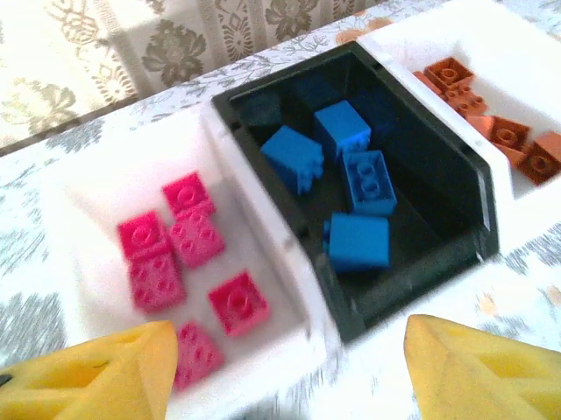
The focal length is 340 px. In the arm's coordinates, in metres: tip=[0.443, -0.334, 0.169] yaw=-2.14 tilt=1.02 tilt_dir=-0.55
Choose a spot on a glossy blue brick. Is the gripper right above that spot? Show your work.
Glossy blue brick: pixel (371, 194)
Spot straight below the gripper: (300, 385)
Error right in the picture: about 0.057 m
Error up in the picture: about 0.124 m
Picture right, in the arm's axes = (cos(yaw), sin(yaw)) = (cos(-2.14), sin(-2.14)) = (-0.539, -0.842)
Picture up, in the arm's axes = (-sin(yaw), cos(yaw)) = (0.842, -0.539)
Move = error right * picture right + error up * picture up = 0.057 * (-0.539, -0.842) + 0.124 * (0.842, -0.539) = (0.074, -0.115) m
Target = tip + move = (0.443, -0.334) + (0.074, -0.115) = (0.517, -0.449) m
Distance to move = sqrt(0.074^2 + (-0.115)^2) = 0.137 m
Lined up (within 0.02 m)? 0.137 >= 0.02, so no
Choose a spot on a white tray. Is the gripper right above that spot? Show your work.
White tray: pixel (103, 185)
Spot straight below the gripper: (300, 385)
Error right in the picture: about -0.133 m
Error up in the picture: about 0.123 m
Picture right, in the arm's axes = (cos(yaw), sin(yaw)) = (cos(-2.14), sin(-2.14)) = (-0.539, -0.842)
Picture up, in the arm's axes = (-sin(yaw), cos(yaw)) = (0.842, -0.539)
Move = error right * picture right + error up * picture up = -0.133 * (-0.539, -0.842) + 0.123 * (0.842, -0.539) = (0.175, 0.046) m
Target = tip + move = (0.443, -0.334) + (0.175, 0.046) = (0.618, -0.288) m
Distance to move = sqrt(0.175^2 + 0.046^2) = 0.181 m
Lined up (within 0.02 m)? 0.181 >= 0.02, so no
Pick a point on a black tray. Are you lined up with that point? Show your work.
Black tray: pixel (443, 222)
Spot straight below the gripper: (300, 385)
Error right in the picture: about 0.105 m
Error up in the picture: about 0.101 m
Picture right, in the arm's axes = (cos(yaw), sin(yaw)) = (cos(-2.14), sin(-2.14)) = (-0.539, -0.842)
Picture up, in the arm's axes = (-sin(yaw), cos(yaw)) = (0.842, -0.539)
Move = error right * picture right + error up * picture up = 0.105 * (-0.539, -0.842) + 0.101 * (0.842, -0.539) = (0.028, -0.143) m
Target = tip + move = (0.443, -0.334) + (0.028, -0.143) = (0.471, -0.477) m
Distance to move = sqrt(0.028^2 + (-0.143)^2) = 0.146 m
Lined up (within 0.02 m)? 0.146 >= 0.02, so no
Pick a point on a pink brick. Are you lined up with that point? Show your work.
Pink brick: pixel (240, 306)
Spot straight below the gripper: (300, 385)
Error right in the picture: about -0.037 m
Error up in the picture: about 0.045 m
Picture right, in the arm's axes = (cos(yaw), sin(yaw)) = (cos(-2.14), sin(-2.14)) = (-0.539, -0.842)
Picture up, in the arm's axes = (-sin(yaw), cos(yaw)) = (0.842, -0.539)
Move = error right * picture right + error up * picture up = -0.037 * (-0.539, -0.842) + 0.045 * (0.842, -0.539) = (0.058, 0.007) m
Target = tip + move = (0.443, -0.334) + (0.058, 0.007) = (0.501, -0.327) m
Distance to move = sqrt(0.058^2 + 0.007^2) = 0.058 m
Lined up (within 0.02 m)? 0.058 >= 0.02, so no
